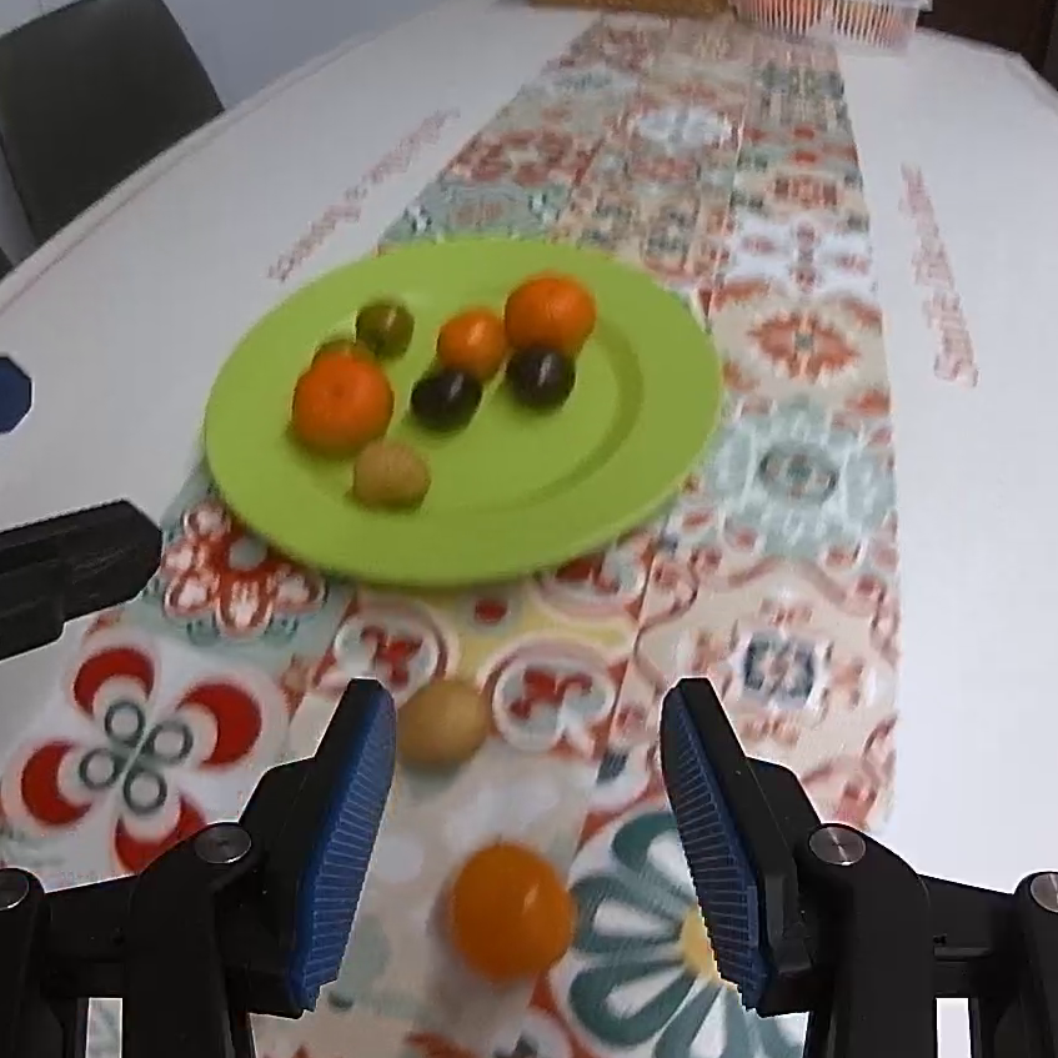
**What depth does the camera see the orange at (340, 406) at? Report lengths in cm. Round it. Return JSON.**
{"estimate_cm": 29}

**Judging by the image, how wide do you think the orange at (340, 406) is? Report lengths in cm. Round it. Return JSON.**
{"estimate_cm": 4}

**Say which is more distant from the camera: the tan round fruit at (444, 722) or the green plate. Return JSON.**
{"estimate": "green plate"}

